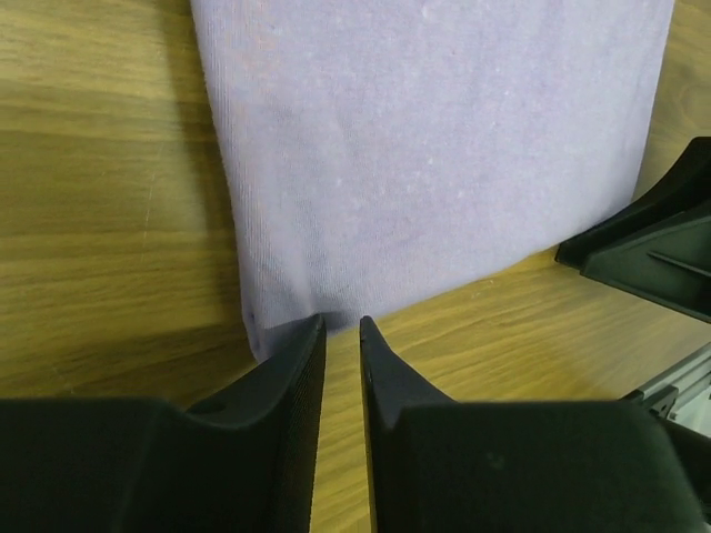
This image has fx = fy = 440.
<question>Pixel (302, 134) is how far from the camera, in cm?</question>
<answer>13.1 centimetres.</answer>
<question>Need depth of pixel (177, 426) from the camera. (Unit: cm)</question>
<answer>3.9 centimetres.</answer>
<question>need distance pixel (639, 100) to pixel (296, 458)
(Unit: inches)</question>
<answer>11.1 inches.</answer>
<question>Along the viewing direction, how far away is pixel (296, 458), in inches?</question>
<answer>3.3 inches.</answer>
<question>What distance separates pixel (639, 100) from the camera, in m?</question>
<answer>0.254 metres.</answer>
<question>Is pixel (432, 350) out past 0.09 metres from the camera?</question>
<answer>Yes.</answer>
